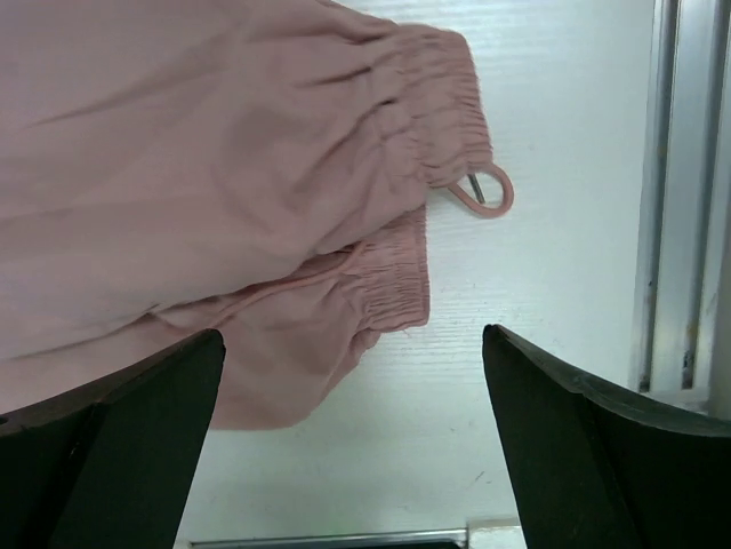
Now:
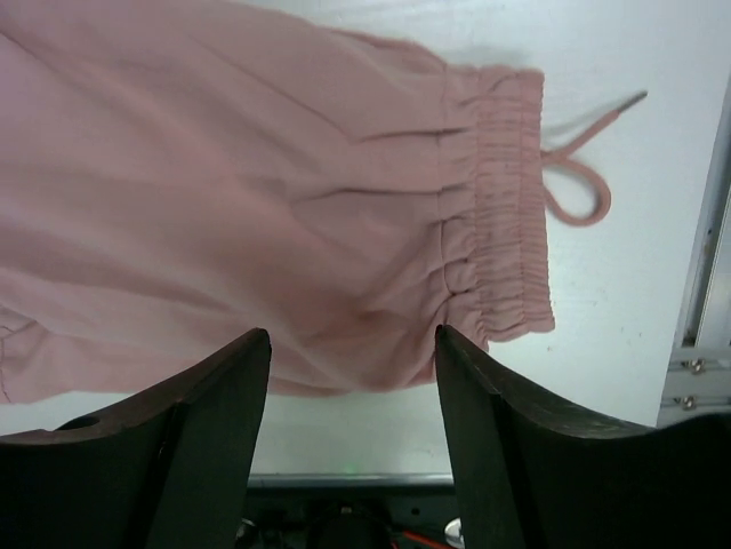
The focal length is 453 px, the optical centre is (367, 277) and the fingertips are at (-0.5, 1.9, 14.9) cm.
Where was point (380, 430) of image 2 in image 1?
[354, 482]
